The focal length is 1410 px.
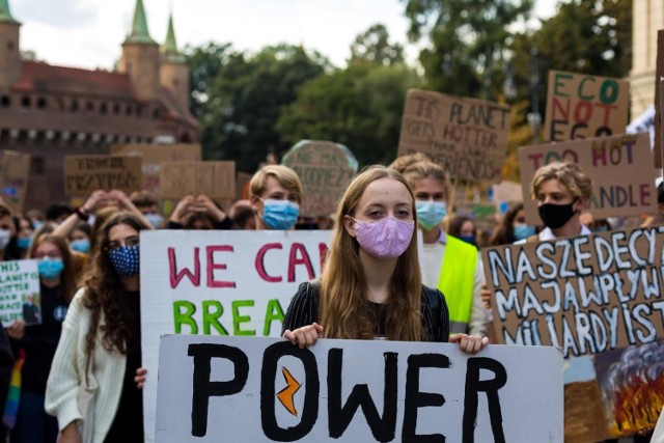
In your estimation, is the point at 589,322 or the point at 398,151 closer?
the point at 589,322

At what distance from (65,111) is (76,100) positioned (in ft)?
3.07

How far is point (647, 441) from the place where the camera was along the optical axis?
254 inches

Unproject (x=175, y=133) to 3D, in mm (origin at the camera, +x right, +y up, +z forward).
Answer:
(-8762, 4948, 78875)

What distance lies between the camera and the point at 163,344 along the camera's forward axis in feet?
13.2

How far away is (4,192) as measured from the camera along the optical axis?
15.8 metres

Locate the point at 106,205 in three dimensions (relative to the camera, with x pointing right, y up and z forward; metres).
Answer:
(-1.31, 0.09, 8.19)

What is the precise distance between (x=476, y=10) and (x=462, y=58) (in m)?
1.94

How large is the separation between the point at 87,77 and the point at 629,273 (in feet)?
222

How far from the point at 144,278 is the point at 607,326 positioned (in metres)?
2.02

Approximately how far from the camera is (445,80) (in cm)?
5525

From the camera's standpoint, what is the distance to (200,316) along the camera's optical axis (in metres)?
5.91

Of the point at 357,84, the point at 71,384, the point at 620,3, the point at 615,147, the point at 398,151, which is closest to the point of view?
the point at 71,384

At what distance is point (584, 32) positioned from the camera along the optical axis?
161 ft

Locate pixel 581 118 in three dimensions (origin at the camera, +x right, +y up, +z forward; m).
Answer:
(1.69, 0.69, 9.50)

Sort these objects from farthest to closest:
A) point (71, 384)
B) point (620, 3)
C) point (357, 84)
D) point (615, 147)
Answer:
point (357, 84)
point (620, 3)
point (615, 147)
point (71, 384)

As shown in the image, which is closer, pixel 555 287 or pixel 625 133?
pixel 555 287

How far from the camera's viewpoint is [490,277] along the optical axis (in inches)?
244

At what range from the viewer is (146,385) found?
561 centimetres

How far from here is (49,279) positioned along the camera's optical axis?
7.86 meters

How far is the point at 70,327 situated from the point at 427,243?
1793 mm

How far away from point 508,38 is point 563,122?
1824 inches
